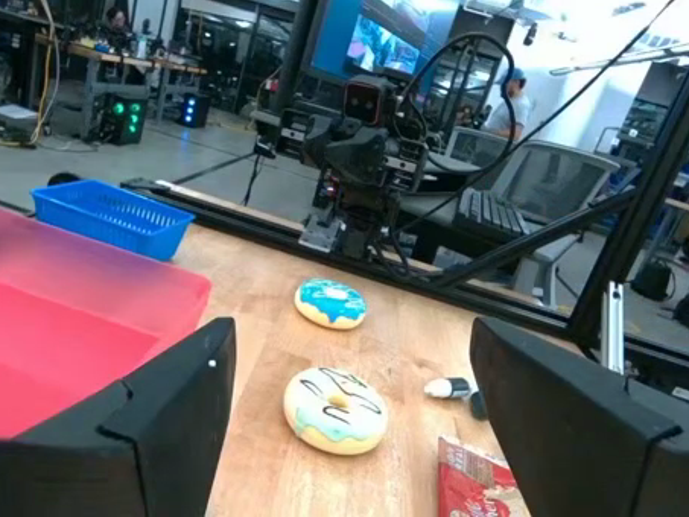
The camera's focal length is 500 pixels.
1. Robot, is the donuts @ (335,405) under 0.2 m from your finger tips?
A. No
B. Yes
A.
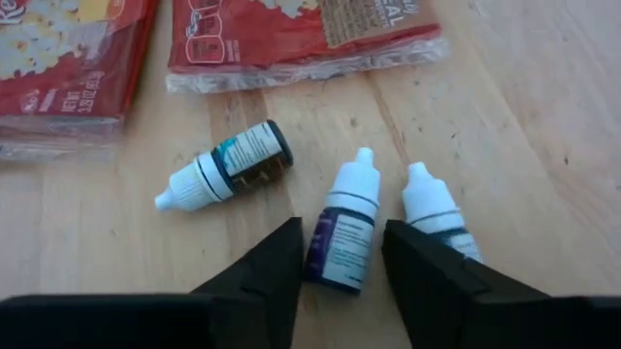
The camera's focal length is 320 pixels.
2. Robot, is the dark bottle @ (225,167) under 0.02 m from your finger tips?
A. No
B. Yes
A.
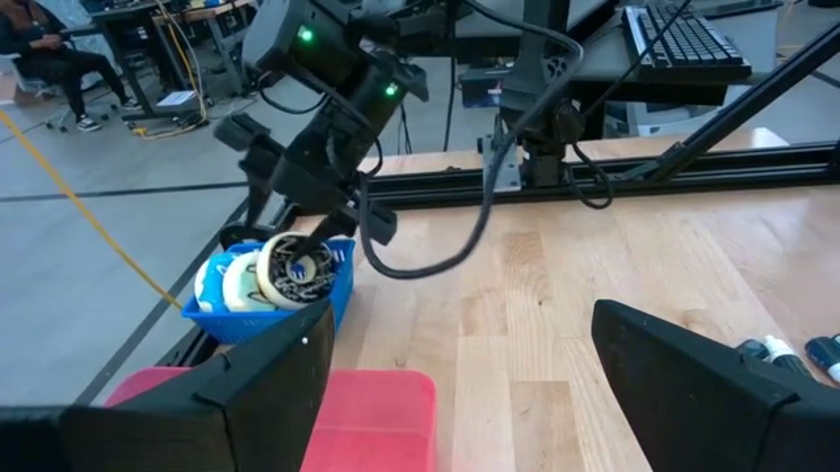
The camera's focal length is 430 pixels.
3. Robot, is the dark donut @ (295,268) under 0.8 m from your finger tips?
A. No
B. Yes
B.
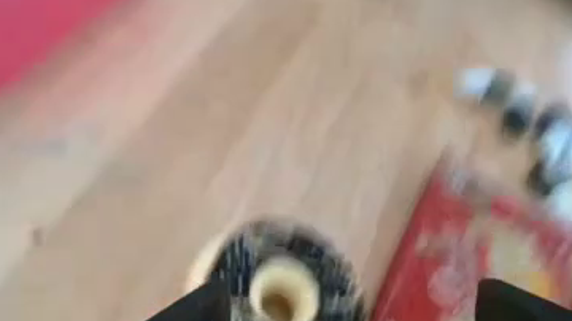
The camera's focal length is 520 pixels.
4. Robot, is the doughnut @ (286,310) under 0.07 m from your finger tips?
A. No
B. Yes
A.
